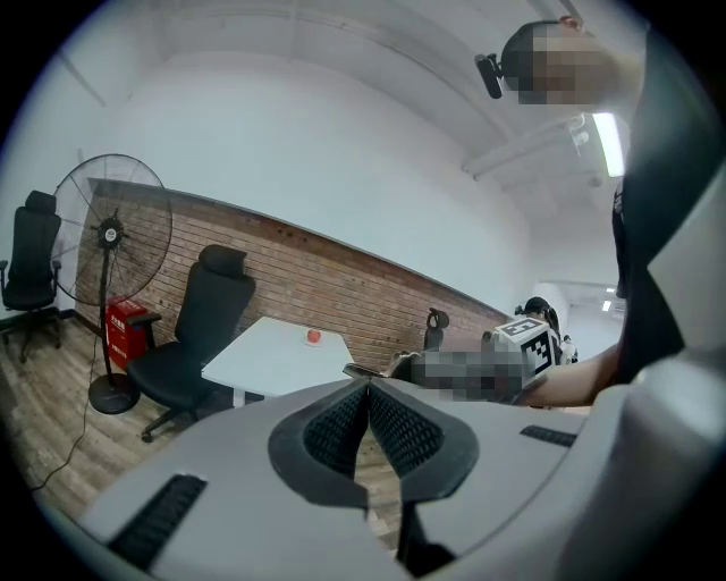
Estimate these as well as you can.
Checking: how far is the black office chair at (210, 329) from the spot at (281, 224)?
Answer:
87.5 cm
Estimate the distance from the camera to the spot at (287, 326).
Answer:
113.3 cm
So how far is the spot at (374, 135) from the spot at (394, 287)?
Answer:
135.6 cm
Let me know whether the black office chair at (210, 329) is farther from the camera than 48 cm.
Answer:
yes
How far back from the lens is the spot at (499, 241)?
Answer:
178.9 cm
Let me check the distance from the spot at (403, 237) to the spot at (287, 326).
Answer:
111.2 cm
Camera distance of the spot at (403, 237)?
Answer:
133.1 cm
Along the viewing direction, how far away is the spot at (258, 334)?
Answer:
84.0 cm
